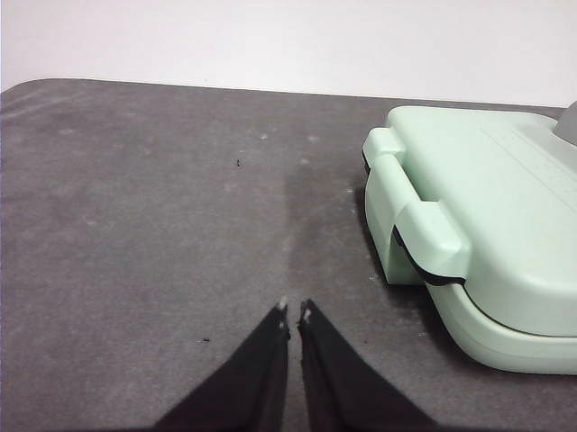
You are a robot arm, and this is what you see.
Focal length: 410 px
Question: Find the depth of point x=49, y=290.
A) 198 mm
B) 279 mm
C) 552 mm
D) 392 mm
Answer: B) 279 mm

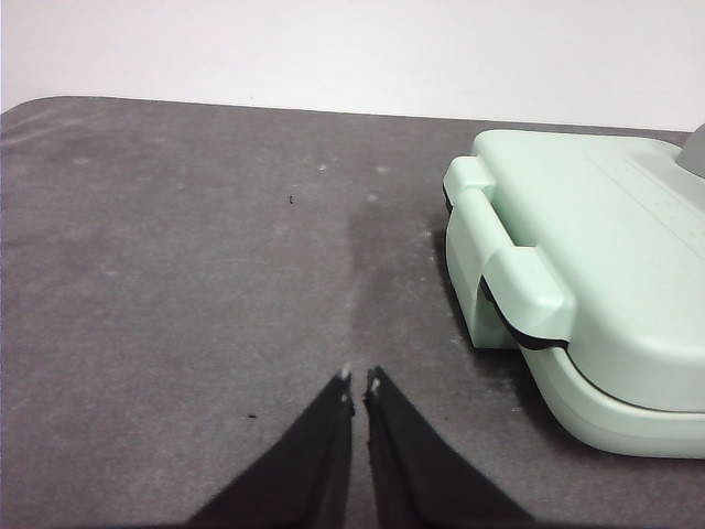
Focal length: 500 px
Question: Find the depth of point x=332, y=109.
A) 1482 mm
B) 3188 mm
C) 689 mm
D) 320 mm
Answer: C) 689 mm

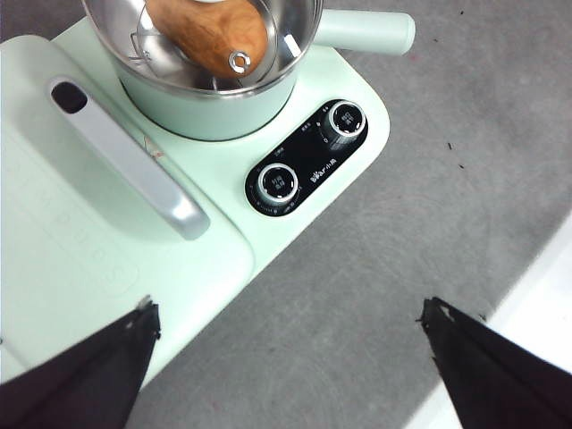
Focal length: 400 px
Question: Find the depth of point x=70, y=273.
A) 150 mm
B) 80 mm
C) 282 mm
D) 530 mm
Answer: C) 282 mm

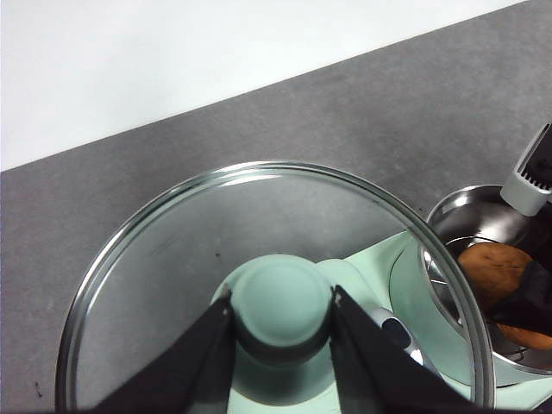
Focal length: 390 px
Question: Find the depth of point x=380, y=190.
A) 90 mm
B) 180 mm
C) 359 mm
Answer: B) 180 mm

